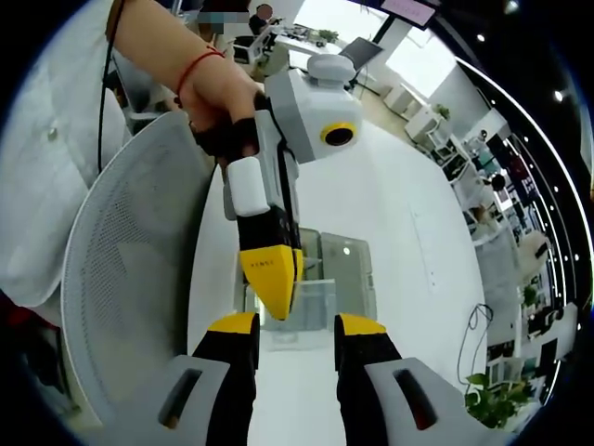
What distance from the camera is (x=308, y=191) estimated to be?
0.423 m

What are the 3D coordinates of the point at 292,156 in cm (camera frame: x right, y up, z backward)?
(-0.4, 6.2, -16.3)

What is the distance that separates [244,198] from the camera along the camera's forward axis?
10.4 centimetres

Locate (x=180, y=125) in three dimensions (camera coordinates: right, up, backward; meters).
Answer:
(-0.176, 0.154, -0.229)

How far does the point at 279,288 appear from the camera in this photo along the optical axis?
0.111 metres

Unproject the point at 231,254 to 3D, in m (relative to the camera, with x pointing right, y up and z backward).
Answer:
(-0.106, -0.042, -0.303)

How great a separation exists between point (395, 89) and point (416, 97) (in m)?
0.570

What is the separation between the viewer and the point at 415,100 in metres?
3.138

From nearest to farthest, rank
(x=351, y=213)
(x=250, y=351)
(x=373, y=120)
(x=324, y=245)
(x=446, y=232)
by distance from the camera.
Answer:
1. (x=250, y=351)
2. (x=324, y=245)
3. (x=351, y=213)
4. (x=446, y=232)
5. (x=373, y=120)

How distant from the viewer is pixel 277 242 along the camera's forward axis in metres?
0.108

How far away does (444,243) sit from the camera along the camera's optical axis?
57.6 cm

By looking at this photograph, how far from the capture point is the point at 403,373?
1.91 inches

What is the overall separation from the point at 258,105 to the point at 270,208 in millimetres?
74

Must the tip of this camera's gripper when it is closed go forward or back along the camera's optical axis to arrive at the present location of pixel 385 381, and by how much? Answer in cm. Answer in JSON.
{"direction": "back", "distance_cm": 8.1}

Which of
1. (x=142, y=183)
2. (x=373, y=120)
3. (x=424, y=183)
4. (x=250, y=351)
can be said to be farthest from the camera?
(x=373, y=120)

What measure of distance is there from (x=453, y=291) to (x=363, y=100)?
3773mm

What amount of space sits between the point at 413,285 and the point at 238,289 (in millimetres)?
414

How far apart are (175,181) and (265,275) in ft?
0.801

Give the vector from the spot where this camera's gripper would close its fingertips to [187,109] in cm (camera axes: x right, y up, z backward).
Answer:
(-9.8, 16.3, -0.1)

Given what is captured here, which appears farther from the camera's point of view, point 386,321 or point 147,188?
point 386,321

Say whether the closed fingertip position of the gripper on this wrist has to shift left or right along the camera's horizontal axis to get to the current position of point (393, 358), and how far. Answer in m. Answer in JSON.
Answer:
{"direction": "right", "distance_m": 0.033}

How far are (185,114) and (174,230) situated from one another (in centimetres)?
18.2

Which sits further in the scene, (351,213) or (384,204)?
(384,204)

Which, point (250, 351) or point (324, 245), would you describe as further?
point (324, 245)

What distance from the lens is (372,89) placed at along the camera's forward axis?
3.676 meters

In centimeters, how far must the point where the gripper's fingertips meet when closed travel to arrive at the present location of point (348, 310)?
21.4

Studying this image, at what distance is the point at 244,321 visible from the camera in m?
0.091
